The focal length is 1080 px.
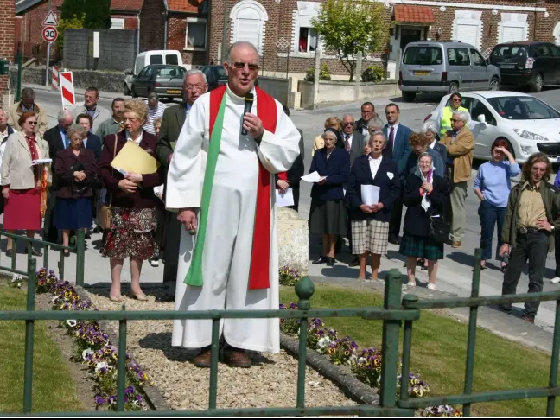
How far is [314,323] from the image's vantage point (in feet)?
29.2

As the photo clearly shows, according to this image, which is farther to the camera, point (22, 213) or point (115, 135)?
point (22, 213)

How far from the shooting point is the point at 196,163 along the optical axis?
284 inches

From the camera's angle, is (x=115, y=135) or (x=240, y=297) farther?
(x=115, y=135)

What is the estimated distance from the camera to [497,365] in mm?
9038

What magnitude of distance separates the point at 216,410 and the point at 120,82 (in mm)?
42414

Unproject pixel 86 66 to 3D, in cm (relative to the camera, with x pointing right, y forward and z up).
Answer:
(-1016, 5692, 757)

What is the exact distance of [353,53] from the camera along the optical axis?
42.3m

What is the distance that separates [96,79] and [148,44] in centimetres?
594

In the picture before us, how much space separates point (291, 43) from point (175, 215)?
132ft

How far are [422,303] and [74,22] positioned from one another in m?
59.4

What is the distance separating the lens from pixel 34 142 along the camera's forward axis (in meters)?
13.1

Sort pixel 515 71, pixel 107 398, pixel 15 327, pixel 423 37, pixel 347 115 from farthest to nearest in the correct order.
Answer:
pixel 423 37
pixel 515 71
pixel 347 115
pixel 15 327
pixel 107 398

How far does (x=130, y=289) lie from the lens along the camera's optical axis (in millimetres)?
10309

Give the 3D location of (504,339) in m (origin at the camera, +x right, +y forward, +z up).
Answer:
(2.15, 10.38, -1.24)

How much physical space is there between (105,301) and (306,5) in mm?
40303

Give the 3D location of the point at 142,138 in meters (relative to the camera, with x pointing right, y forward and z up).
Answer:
(-1.23, 9.66, 0.64)

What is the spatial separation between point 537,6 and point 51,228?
4093 centimetres

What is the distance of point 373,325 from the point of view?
998 cm

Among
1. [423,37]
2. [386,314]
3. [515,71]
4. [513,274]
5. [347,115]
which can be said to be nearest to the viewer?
[386,314]

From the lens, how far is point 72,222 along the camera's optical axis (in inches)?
507

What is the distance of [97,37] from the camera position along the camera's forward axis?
178ft
